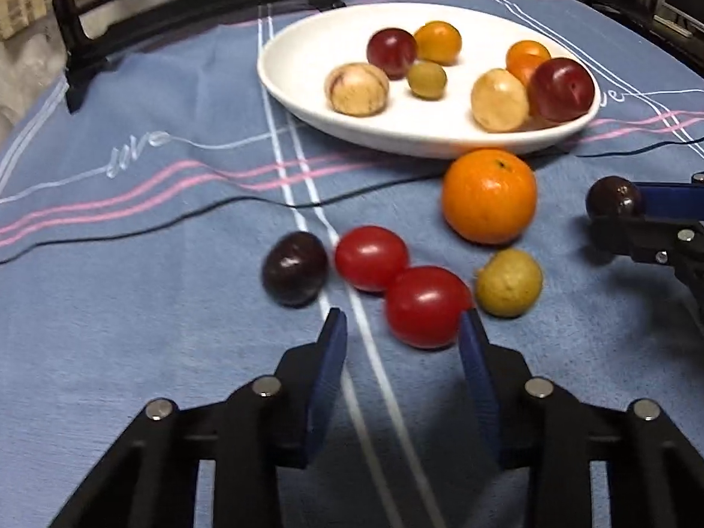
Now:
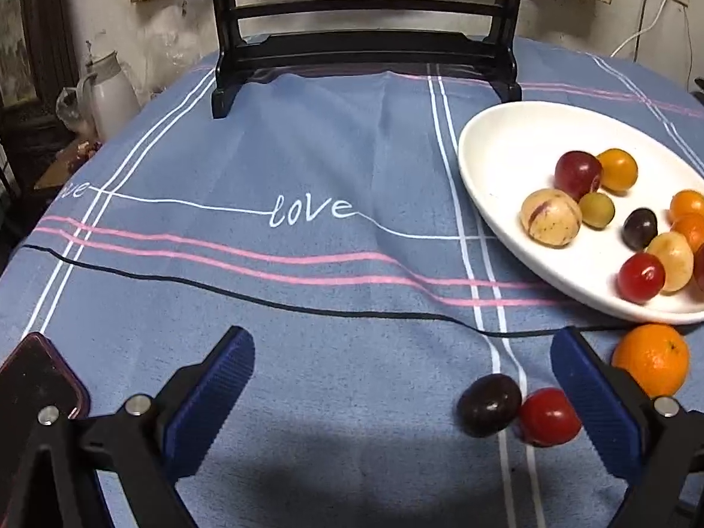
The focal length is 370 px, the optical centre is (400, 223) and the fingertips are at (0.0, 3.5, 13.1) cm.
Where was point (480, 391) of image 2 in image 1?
[276, 251]
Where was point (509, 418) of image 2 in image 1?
[318, 272]
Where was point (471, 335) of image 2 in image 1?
[275, 208]
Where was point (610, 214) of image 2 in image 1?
[441, 83]
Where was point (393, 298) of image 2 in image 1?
[200, 195]
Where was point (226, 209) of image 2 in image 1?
[76, 178]
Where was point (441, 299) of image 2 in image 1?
[248, 186]
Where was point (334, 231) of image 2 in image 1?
[153, 159]
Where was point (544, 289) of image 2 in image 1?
[358, 155]
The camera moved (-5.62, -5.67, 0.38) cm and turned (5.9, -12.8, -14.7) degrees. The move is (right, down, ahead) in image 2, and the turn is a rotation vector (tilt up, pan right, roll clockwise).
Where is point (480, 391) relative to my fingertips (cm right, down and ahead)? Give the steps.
Same point in image 1: (276, 251)
Lens distortion: too large to triangulate
Depth ~ 14.5 cm
Right of the camera ~ 3.4 cm
Down from the camera ~ 7.3 cm
Offset = (right, down, depth) - fingertips = (3.4, 7.3, 14.5) - (0.0, 3.5, 13.1) = (3.4, 3.8, 1.4) cm
Is that point where the fingertips would close? no
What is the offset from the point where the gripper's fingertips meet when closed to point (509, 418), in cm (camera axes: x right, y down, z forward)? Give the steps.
Same point in image 1: (318, 272)
Lens distortion: too large to triangulate
Depth ~ 13.9 cm
Right of the camera ~ 4.7 cm
Down from the camera ~ 8.5 cm
Offset = (right, down, depth) - fingertips = (4.7, 8.5, 13.9) - (0.0, 3.5, 13.1) = (4.7, 5.0, 0.8) cm
Is that point where the fingertips would close? no
